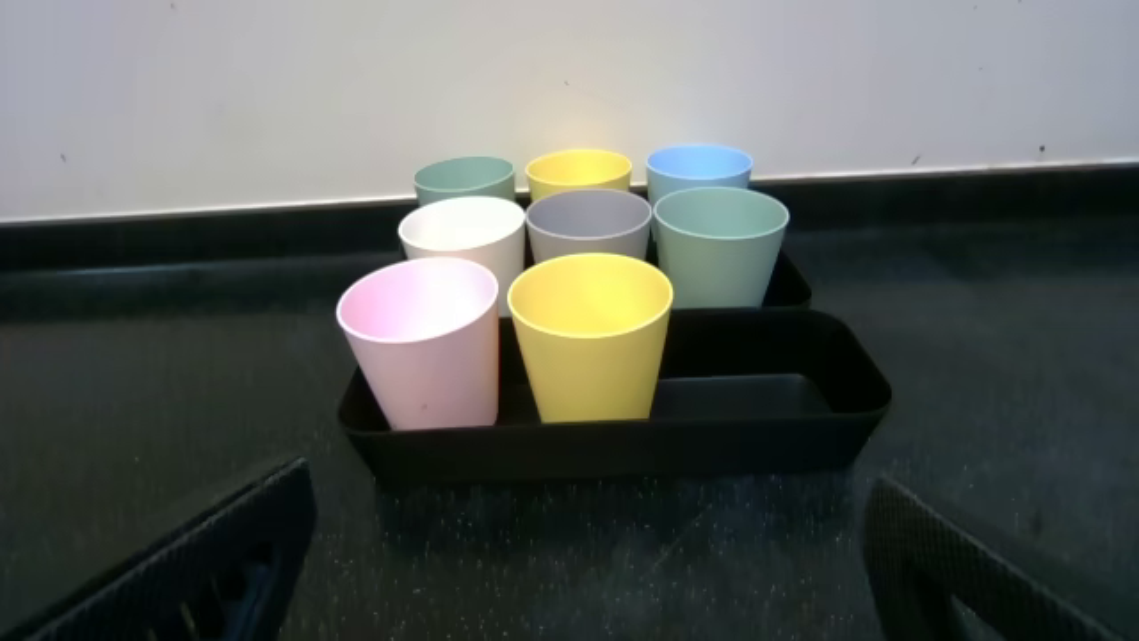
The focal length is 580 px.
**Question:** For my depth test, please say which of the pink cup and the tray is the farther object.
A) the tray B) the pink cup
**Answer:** A) the tray

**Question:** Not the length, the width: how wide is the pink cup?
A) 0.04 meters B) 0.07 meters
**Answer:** B) 0.07 meters

